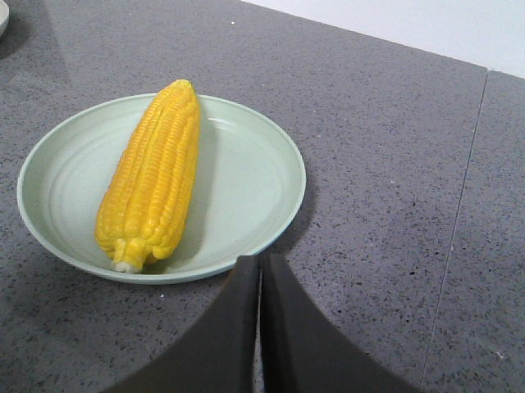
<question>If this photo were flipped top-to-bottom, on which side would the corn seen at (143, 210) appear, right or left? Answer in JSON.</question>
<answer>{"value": "left"}</answer>
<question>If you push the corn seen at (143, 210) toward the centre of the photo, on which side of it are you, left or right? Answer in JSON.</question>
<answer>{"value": "left"}</answer>
